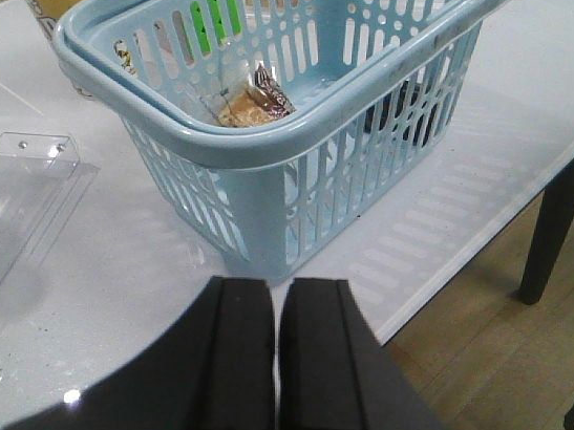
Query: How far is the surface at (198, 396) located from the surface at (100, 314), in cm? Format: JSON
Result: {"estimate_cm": 37.1}
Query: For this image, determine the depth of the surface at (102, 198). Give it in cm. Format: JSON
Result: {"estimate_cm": 49.8}
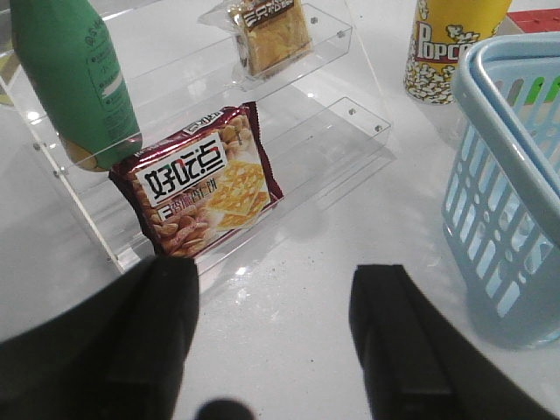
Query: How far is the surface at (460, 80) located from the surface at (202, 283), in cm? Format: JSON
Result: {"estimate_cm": 28.6}
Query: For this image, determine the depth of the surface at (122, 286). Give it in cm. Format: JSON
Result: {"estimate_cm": 9.5}
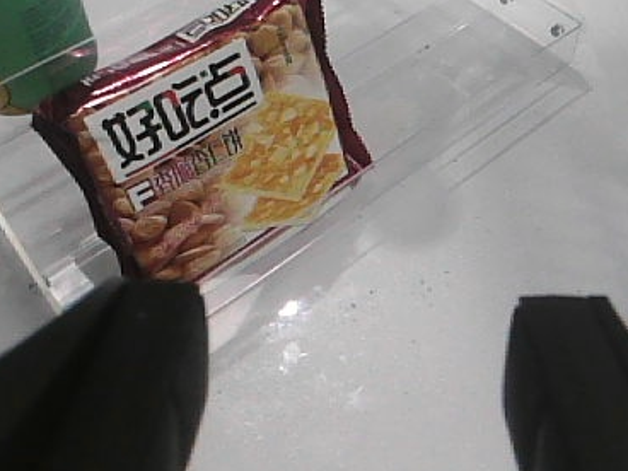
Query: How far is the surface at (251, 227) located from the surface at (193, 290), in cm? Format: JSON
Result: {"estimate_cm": 30.7}
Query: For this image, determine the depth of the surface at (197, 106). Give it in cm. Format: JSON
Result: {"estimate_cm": 37.2}
